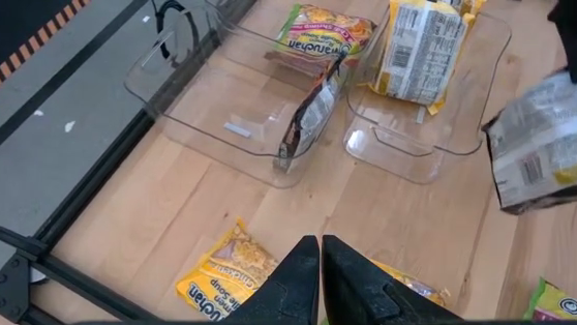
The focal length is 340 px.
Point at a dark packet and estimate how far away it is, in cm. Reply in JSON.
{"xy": [553, 134], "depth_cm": 28.0}
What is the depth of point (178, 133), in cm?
50.2
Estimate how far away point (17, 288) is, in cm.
38.3
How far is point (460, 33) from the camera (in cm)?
45.3
